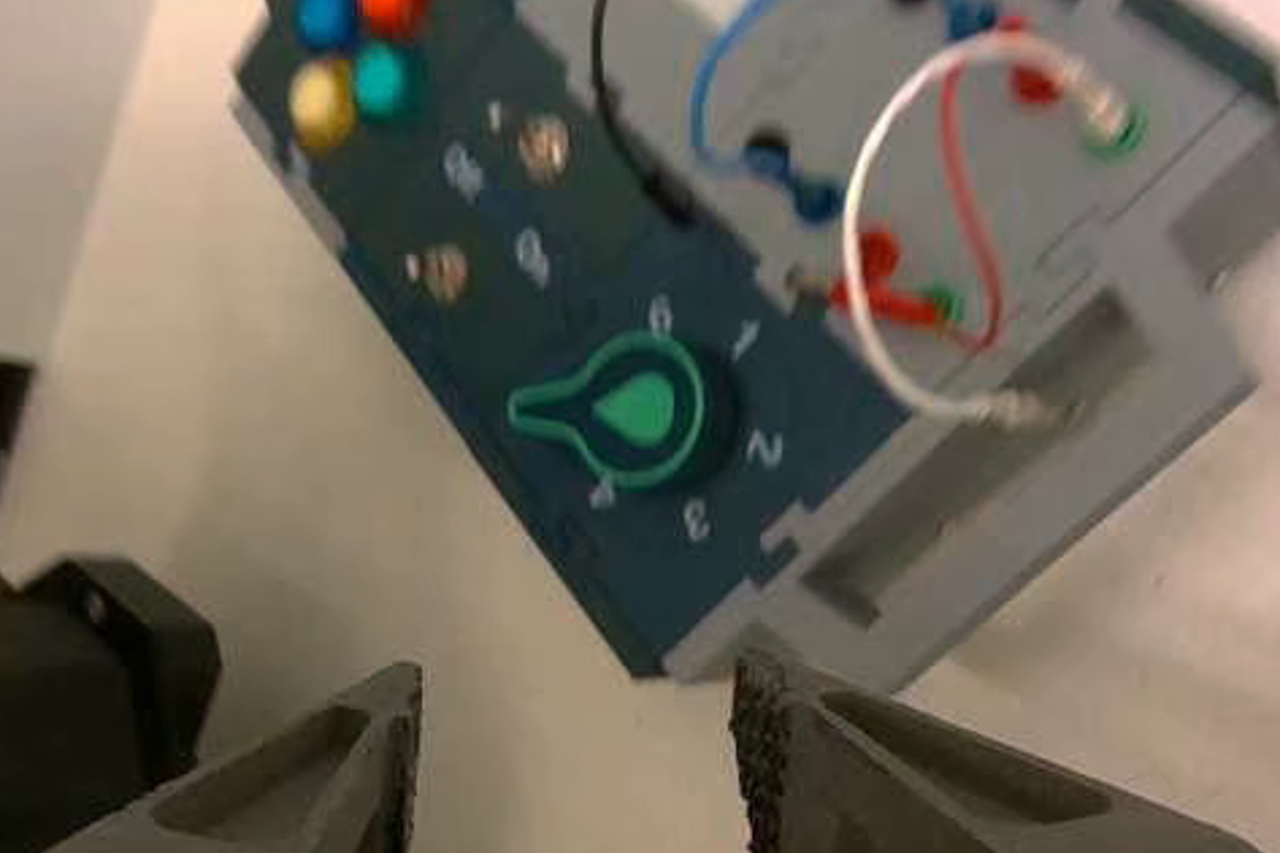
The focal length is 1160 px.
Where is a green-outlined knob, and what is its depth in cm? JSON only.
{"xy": [629, 410], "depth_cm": 31.6}
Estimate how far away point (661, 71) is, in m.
0.343
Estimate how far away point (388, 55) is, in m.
0.403
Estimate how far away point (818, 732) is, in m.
0.112
